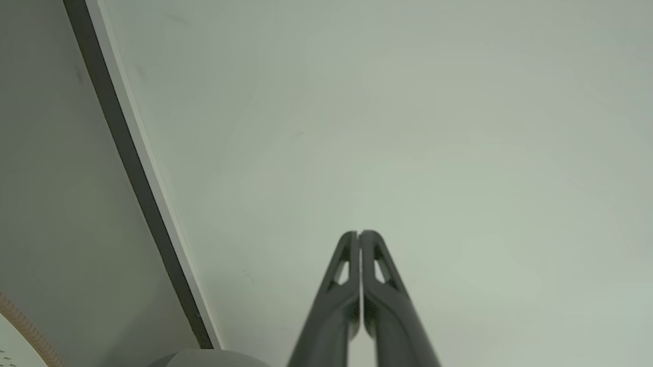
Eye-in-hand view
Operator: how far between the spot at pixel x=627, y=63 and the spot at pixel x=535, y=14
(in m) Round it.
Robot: Roughly 0.19 m in a straight line.
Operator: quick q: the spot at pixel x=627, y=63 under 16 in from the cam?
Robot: no
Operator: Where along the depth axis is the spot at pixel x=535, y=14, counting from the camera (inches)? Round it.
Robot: 20 in, roughly.
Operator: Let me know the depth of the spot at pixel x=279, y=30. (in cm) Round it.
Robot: The camera is 58 cm from the spot at pixel x=279, y=30.
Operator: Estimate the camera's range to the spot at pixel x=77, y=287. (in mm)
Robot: About 590 mm.
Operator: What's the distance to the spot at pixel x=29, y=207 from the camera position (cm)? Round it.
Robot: Around 52 cm.
